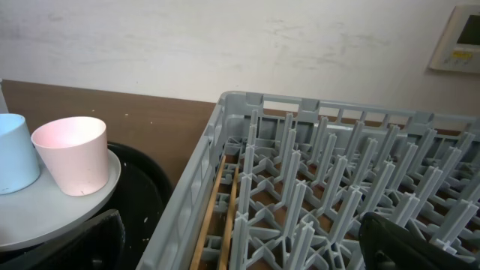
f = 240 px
> From the camera's perspective, if the gripper moves sideways to knock the light-blue cup at (19, 163) aside, is the gripper side closest to the light-blue cup at (19, 163) its left or right?
a) left b) right
a
> Would the pink cup at (84, 157) get closer to the centre if the camera's view shifted left?
a) no b) yes
b
